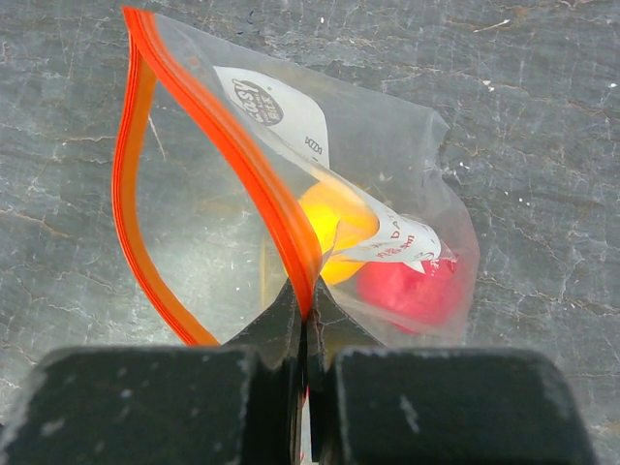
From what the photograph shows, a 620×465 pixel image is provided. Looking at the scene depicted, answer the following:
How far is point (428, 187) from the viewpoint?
1.099 ft

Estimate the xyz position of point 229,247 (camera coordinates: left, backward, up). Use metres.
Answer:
(0.073, -0.344, -0.013)

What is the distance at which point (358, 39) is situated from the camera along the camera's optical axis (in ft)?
1.143

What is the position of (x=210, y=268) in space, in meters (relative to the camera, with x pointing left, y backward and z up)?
(0.090, -0.344, -0.032)

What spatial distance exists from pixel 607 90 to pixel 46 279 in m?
0.541

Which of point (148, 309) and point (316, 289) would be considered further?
point (148, 309)

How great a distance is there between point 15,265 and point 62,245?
49 mm

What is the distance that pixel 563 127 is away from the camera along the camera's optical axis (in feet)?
1.098

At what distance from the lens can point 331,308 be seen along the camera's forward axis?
0.105 metres

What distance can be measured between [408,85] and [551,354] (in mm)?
269

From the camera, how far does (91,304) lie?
34.8 centimetres

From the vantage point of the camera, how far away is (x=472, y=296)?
33.1 centimetres

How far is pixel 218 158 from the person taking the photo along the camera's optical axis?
0.349 m

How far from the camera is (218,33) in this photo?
0.356 meters

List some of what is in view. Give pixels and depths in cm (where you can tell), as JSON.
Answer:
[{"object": "yellow food", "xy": [329, 218]}, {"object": "pink-red food", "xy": [412, 292], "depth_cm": 31.6}]

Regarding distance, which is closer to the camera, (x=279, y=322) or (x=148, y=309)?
(x=279, y=322)

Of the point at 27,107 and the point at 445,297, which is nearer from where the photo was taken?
the point at 445,297

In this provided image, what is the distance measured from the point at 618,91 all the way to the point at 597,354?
23.2 cm
